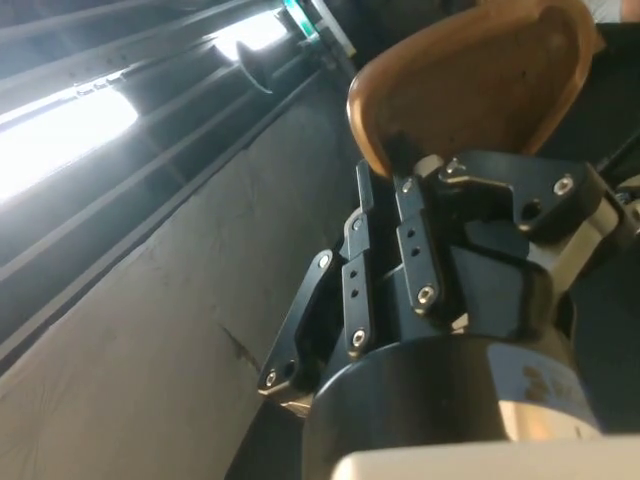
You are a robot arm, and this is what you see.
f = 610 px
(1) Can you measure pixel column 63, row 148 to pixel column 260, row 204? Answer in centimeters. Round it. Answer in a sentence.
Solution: Between pixel column 63, row 148 and pixel column 260, row 204, the distance is 100 cm.
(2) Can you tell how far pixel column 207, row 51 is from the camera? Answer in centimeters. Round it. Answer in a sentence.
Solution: From the lens, pixel column 207, row 51 is about 315 cm away.
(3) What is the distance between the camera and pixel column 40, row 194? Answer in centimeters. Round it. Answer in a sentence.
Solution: The depth of pixel column 40, row 194 is 208 cm.
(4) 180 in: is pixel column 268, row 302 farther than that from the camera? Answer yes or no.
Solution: no
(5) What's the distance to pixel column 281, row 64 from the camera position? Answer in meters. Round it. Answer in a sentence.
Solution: Relative to the camera, pixel column 281, row 64 sits at a depth of 3.66 m.
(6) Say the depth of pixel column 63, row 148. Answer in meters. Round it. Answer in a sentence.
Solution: The z-distance from the camera to pixel column 63, row 148 is 2.10 m.
